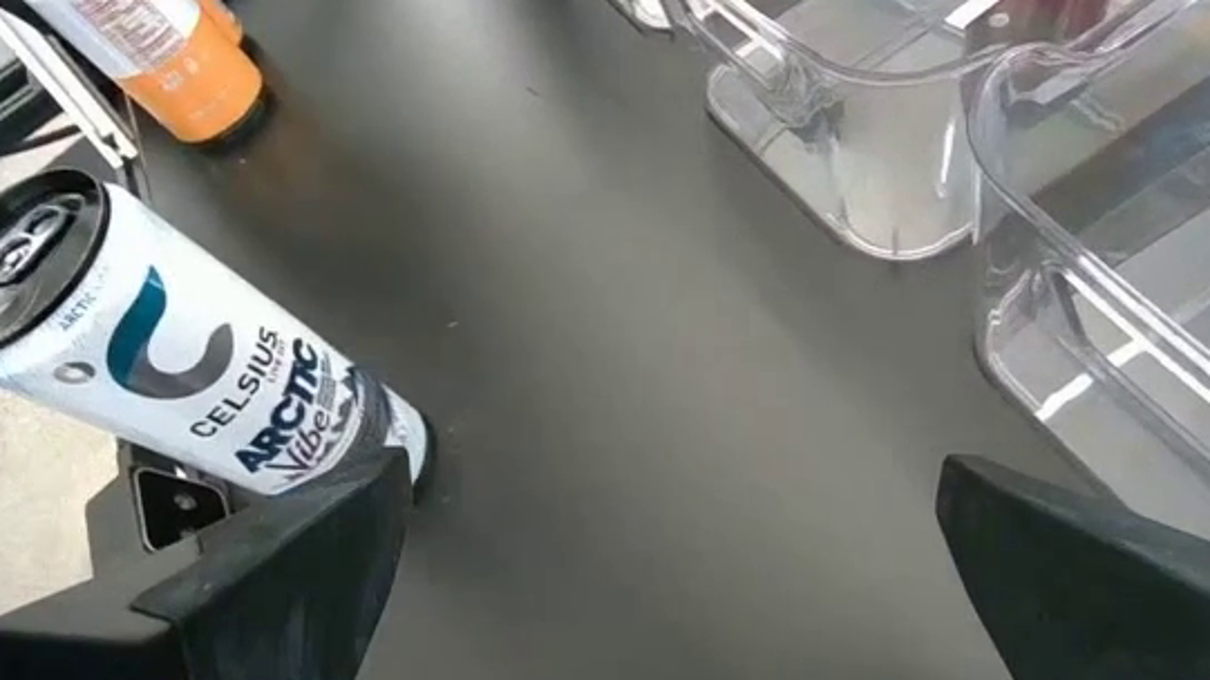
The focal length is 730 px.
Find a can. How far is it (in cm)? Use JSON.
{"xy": [81, 312], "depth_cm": 16.7}
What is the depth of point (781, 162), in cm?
31.1
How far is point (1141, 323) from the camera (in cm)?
14.3
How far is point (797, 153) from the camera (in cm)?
31.0
